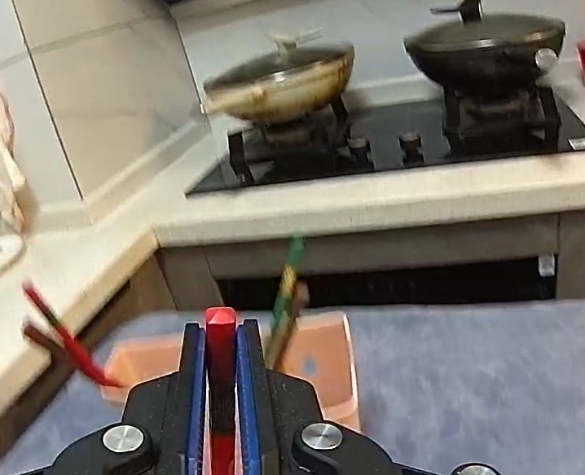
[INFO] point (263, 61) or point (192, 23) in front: Point (263, 61)
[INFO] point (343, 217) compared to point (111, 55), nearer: Point (343, 217)
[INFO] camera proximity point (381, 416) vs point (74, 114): Point (381, 416)
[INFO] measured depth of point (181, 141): 48.9 inches
